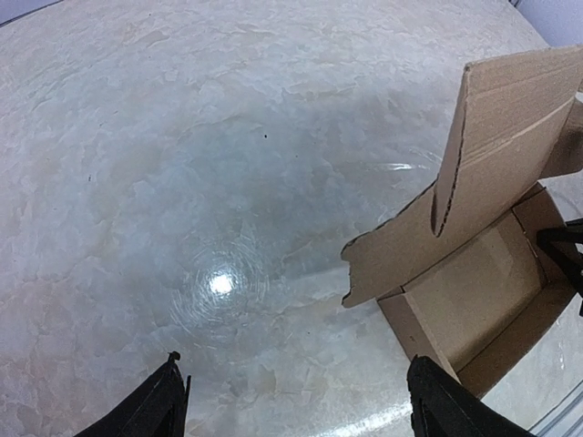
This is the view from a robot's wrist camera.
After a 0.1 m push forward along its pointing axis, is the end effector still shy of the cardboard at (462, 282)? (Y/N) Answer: Y.
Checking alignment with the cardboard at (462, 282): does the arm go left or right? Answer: Right.
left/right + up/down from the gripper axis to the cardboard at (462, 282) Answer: Right by 0.144 m, then down by 0.069 m.
